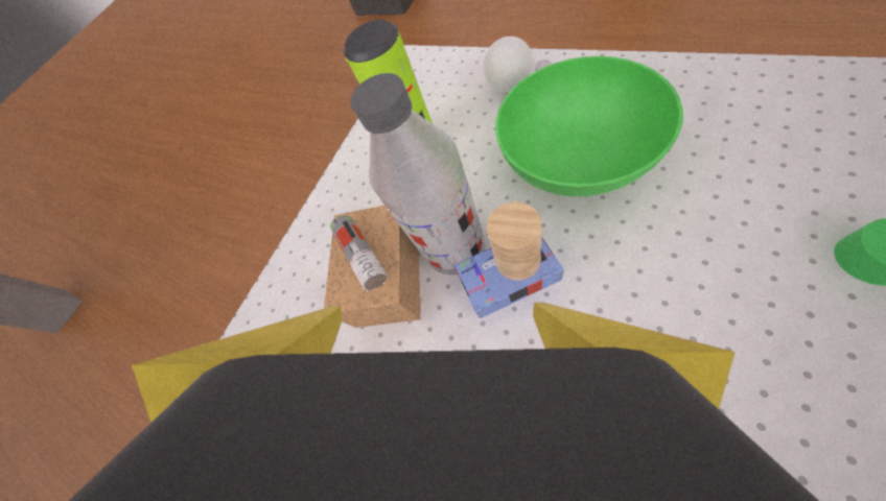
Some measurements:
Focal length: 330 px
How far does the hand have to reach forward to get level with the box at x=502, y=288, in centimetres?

12.6

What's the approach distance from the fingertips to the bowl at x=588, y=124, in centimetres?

24.0

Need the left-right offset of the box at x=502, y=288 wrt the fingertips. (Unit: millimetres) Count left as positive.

-54

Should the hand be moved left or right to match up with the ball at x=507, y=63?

right

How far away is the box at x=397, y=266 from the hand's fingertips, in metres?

0.137

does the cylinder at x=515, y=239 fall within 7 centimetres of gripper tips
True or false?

False.

